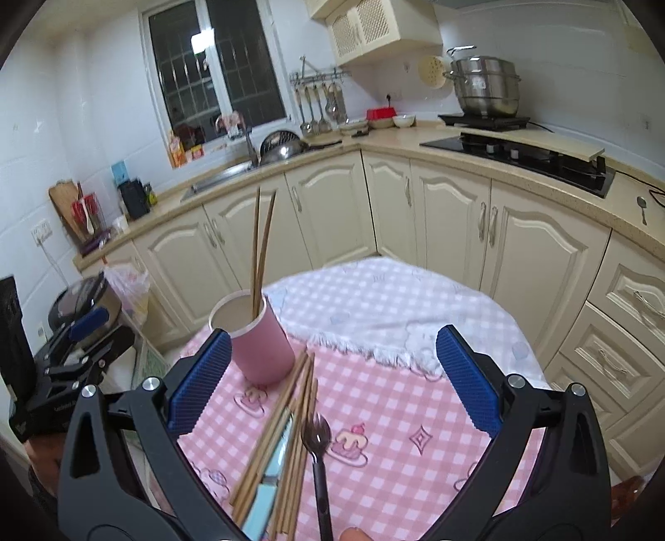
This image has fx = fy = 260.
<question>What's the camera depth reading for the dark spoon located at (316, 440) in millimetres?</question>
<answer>Close to 233 mm.</answer>
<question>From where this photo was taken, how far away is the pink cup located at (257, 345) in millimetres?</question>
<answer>Approximately 278 mm.</answer>
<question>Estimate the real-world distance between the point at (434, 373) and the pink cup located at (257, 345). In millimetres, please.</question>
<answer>Around 217 mm.</answer>
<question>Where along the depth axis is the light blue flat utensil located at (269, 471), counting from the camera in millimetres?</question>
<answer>Close to 205 mm.</answer>
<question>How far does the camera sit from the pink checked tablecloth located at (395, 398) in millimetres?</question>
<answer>I'd estimate 264 mm.</answer>
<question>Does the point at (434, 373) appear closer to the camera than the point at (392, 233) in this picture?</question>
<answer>yes</answer>
